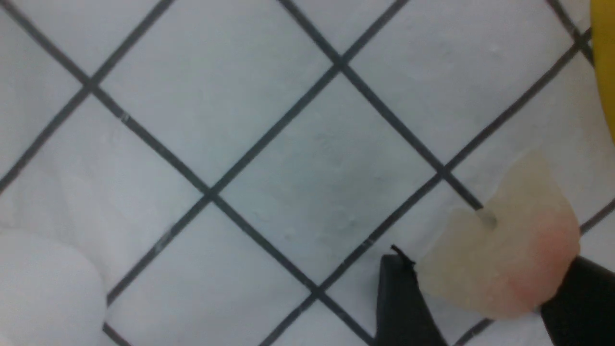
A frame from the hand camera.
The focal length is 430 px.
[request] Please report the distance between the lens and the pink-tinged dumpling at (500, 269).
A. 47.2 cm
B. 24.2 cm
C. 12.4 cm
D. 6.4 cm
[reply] C
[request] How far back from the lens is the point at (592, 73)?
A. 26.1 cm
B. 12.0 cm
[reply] B
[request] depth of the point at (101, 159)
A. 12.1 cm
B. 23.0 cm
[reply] A
